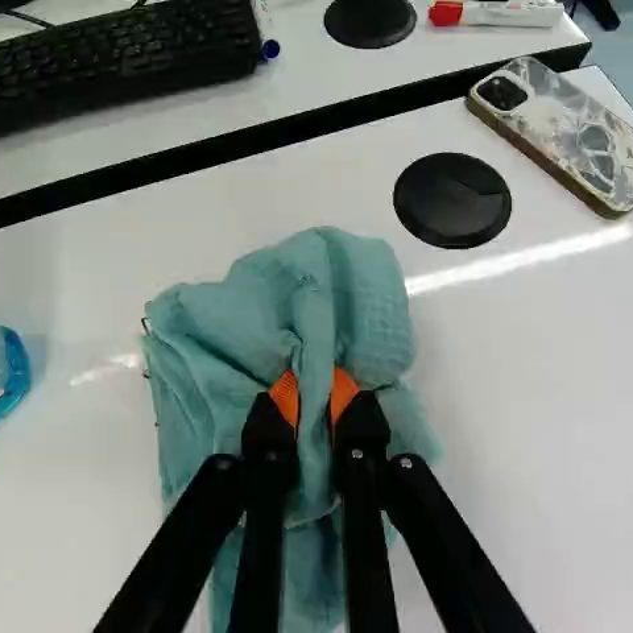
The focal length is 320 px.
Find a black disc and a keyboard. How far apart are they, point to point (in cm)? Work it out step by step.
Black disc: pixel (452, 201), depth ~ 24.7 cm
Keyboard: pixel (75, 73), depth ~ 27.0 cm
Difference in the image plane ~ 34.2 cm
Depth difference = 27.0 - 24.7 = 2.3 cm
Straight-line distance = sqrt(difference in the image plane**2 + depth difference**2) = sqrt(34.2**2 + 2.3**2) = 34.3 cm
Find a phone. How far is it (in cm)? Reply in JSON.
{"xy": [574, 136], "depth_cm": 24.9}
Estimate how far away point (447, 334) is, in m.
0.220
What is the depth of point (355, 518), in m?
0.101
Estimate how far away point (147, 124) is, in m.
0.286
